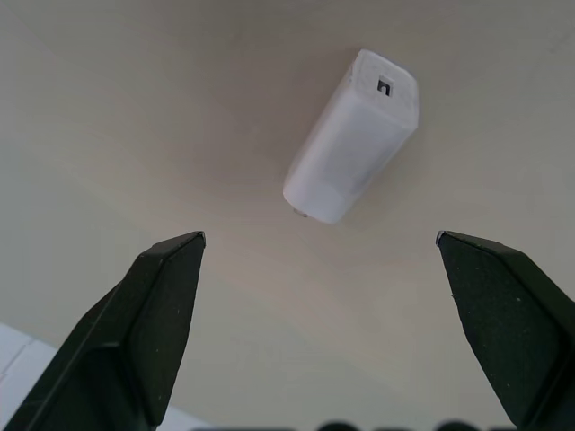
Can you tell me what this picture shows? A small white block-shaped object with a slot in one end lies on a plain pale surface, with two dark gripper fingers reaching in from the lower corners.
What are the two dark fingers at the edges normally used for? Gripping and picking up objects
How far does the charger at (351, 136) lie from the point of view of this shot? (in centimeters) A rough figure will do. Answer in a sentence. The z-distance from the camera to the charger at (351, 136) is 12 centimeters.
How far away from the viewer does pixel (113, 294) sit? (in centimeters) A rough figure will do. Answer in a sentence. By my estimate, pixel (113, 294) is 7 centimeters from the camera.
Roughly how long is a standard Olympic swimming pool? 50 metres
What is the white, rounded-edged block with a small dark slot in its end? It looks like a small charger
